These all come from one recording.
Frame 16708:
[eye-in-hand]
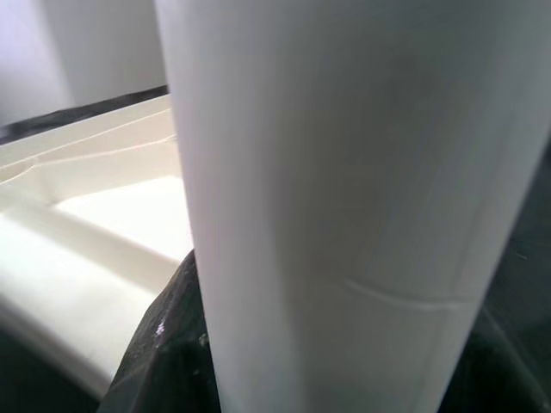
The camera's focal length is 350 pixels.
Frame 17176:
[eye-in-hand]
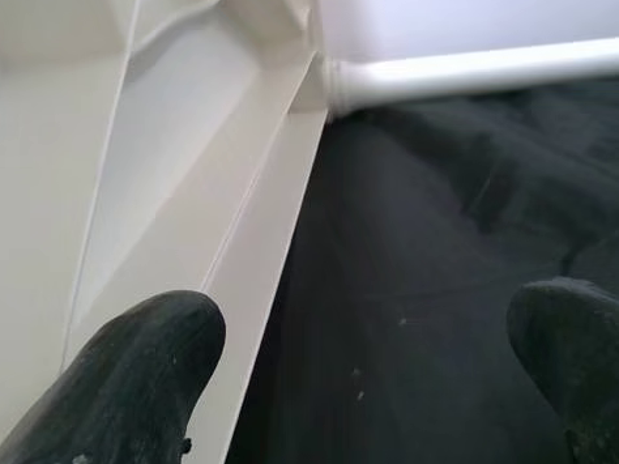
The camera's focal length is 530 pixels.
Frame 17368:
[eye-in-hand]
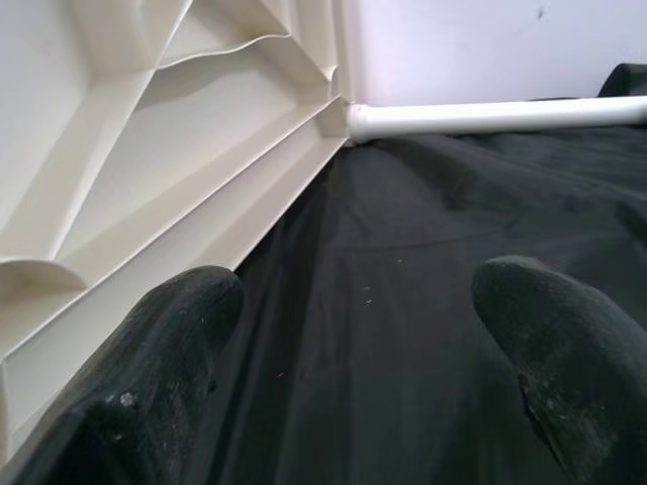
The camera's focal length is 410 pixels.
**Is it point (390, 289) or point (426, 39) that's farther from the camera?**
point (426, 39)

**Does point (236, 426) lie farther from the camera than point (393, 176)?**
Nope

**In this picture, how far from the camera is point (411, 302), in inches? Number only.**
8.5

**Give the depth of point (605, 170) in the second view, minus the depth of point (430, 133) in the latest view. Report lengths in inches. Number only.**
-3.9

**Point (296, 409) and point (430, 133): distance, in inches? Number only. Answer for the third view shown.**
13.3

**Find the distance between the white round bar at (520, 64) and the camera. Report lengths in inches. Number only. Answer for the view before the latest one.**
19.6

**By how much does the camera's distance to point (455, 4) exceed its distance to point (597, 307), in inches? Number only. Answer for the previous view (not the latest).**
16.0

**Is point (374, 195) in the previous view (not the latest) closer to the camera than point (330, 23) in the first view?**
Nope

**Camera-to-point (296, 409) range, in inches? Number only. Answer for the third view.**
6.4

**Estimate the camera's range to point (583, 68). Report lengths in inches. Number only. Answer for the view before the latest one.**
19.5

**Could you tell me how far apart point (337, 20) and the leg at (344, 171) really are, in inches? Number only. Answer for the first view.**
0.8

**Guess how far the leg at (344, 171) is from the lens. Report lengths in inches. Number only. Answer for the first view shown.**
2.0

